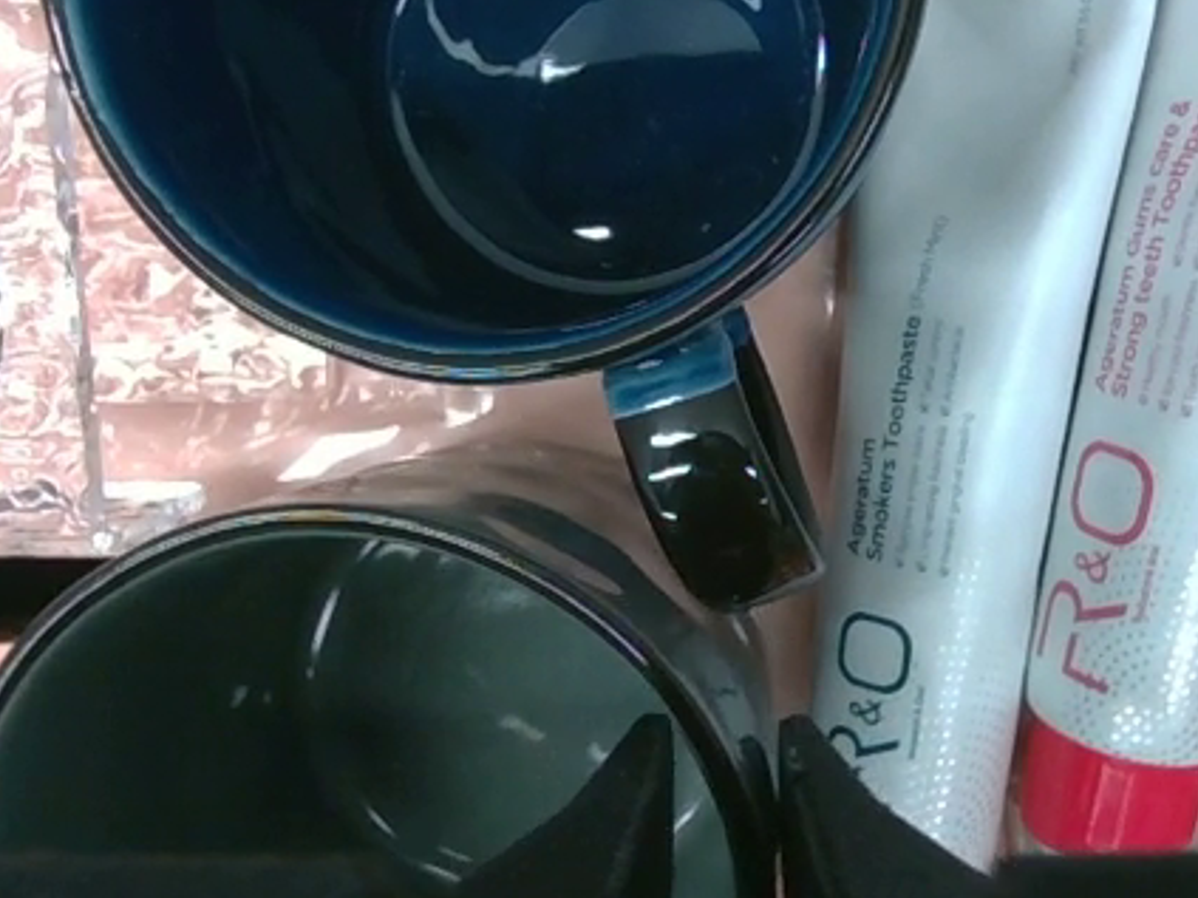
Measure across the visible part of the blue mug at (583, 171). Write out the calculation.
Real size ≈ 7.6 cm
Endpoints: (114, 171), (856, 171)
Size in the image = 856 - 114 = 742 px
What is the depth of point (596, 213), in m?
0.203
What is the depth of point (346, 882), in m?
0.033
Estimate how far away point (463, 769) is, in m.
0.182
